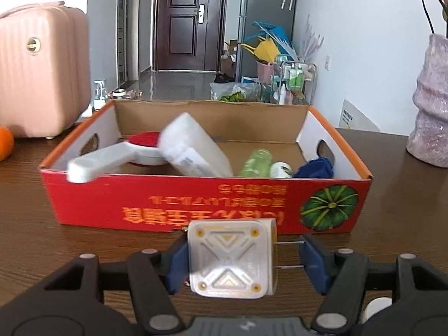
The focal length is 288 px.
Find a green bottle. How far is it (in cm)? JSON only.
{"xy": [257, 162], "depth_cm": 35.0}
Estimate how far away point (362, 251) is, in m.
0.270
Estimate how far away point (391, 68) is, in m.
0.992
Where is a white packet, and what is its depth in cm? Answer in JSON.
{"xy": [194, 147], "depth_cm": 28.9}
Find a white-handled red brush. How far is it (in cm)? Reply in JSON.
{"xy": [113, 158], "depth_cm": 24.2}
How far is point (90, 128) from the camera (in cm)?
33.8
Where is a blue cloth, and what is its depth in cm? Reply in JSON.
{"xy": [314, 168], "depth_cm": 34.1}
